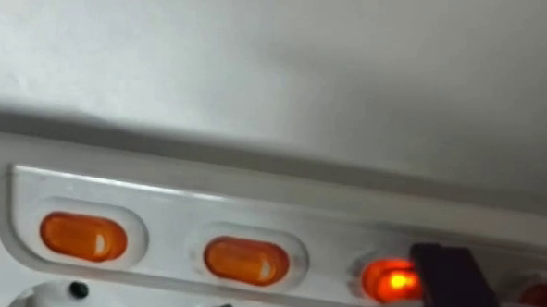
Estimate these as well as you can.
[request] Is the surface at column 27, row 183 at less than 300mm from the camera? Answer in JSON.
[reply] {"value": true}
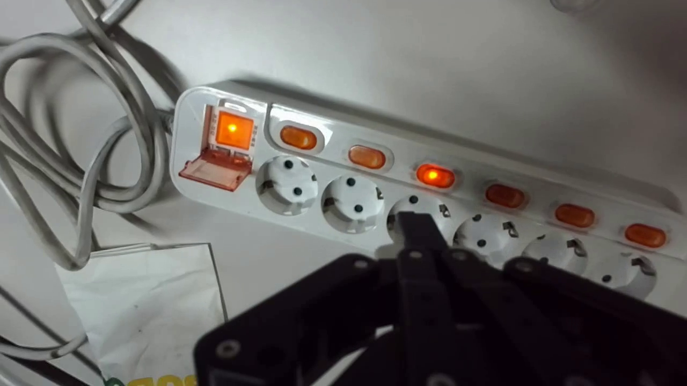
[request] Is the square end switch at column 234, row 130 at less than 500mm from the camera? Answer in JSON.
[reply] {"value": true}
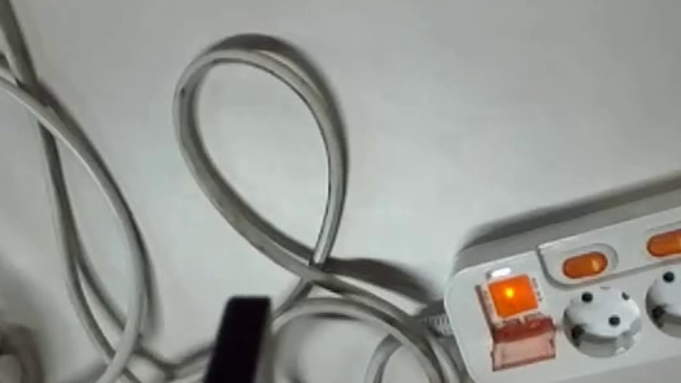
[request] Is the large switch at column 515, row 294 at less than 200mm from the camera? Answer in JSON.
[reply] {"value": false}
